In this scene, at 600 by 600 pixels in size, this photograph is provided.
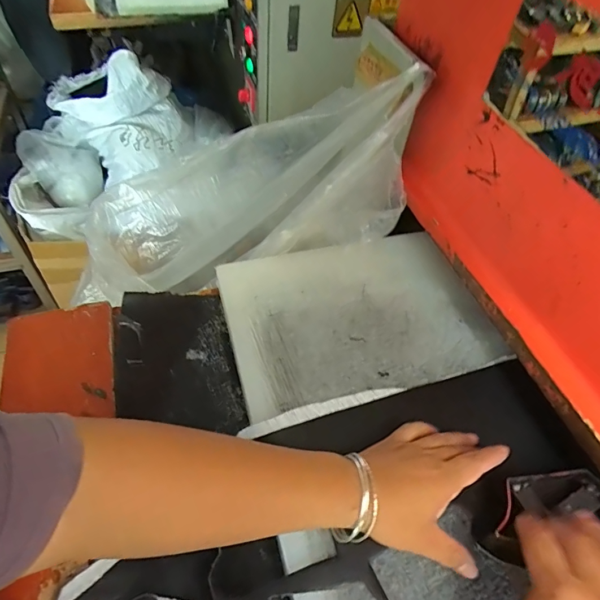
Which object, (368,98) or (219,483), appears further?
(368,98)

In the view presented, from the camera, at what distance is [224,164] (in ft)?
2.144

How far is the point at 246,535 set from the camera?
11.83 inches

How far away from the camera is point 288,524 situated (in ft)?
1.001

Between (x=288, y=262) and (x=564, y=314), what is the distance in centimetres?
31.2

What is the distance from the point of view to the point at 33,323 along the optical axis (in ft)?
1.533

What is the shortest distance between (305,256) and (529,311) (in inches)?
10.61

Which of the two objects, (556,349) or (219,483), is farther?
(556,349)

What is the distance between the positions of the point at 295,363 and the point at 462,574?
0.782 feet

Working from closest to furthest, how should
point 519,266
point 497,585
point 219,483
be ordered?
1. point 219,483
2. point 497,585
3. point 519,266

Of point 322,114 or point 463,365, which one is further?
point 322,114

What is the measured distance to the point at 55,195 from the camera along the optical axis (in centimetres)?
119.2

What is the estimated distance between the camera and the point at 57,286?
3.832 feet

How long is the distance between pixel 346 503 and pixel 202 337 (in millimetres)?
268

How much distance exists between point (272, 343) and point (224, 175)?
1.132 ft

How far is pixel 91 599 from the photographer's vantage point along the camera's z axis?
319mm

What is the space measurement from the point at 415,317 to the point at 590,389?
19.0cm

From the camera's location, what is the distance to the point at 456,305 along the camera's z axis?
52.8 centimetres

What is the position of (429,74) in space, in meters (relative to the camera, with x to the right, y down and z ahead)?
(0.148, -0.259, 0.471)

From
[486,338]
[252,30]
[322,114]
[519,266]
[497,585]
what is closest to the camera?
[497,585]

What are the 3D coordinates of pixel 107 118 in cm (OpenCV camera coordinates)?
(-52.0, -49.0, 111.1)

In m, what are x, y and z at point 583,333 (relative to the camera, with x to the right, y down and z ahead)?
(0.258, 0.030, 0.373)

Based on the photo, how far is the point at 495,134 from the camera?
43.4 centimetres
